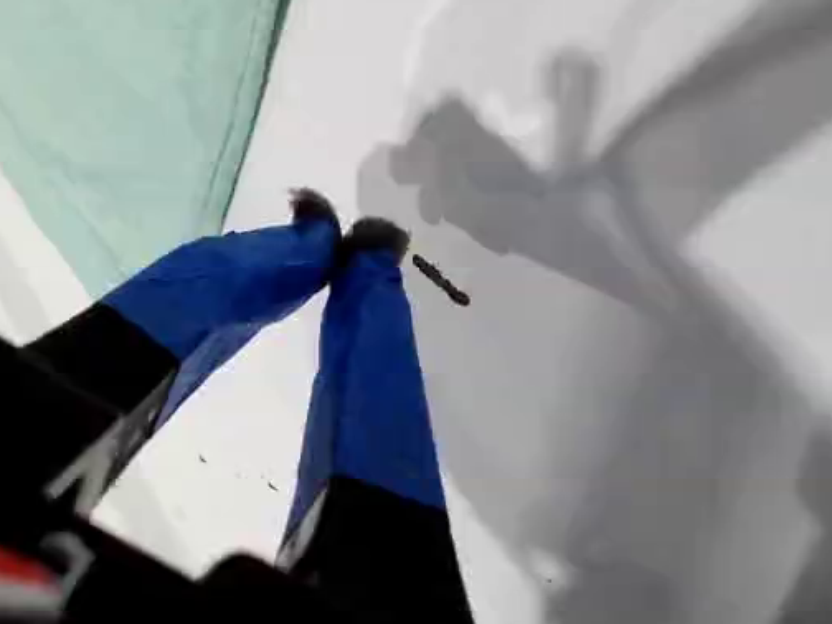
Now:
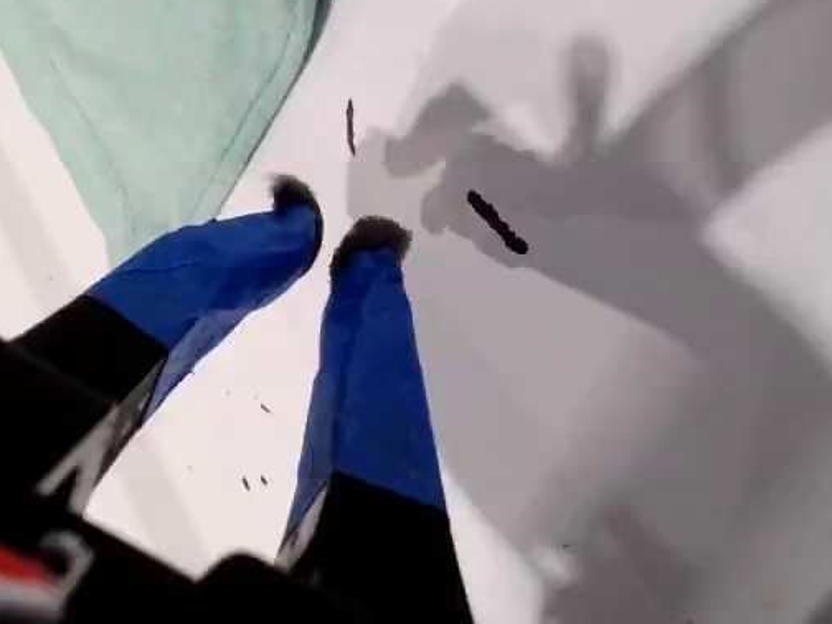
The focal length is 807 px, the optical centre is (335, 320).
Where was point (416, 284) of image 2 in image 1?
hidden
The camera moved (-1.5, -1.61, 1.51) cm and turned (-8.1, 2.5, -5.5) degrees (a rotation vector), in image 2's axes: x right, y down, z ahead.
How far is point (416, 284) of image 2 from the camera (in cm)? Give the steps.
Same point in image 1: hidden, so can't triangulate
Depth: about 20.5 cm
